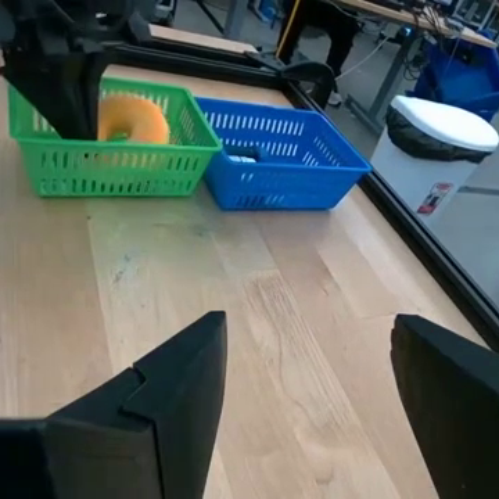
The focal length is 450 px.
(1) State whether the green basket at pixel (110,154) appears left or right of the gripper. Reply in plain English.
Solution: Aligning the TCP with the green basket at pixel (110,154) requires a shift to the left.
(2) Report the distance the blue basket at pixel (283,153) lies ahead of the fingertips along the gripper's heading. Use centimeters. Reply in plain English.
Solution: To be level with the blue basket at pixel (283,153), the gripper must still advance 40.6 cm.
(3) In the direction the gripper is pointing, how far off is the green basket at pixel (110,154)? Use centimeters. Reply in plain English.
Solution: The green basket at pixel (110,154) lies ahead of the gripper tips, along the gripper axis, by 24.2 cm.
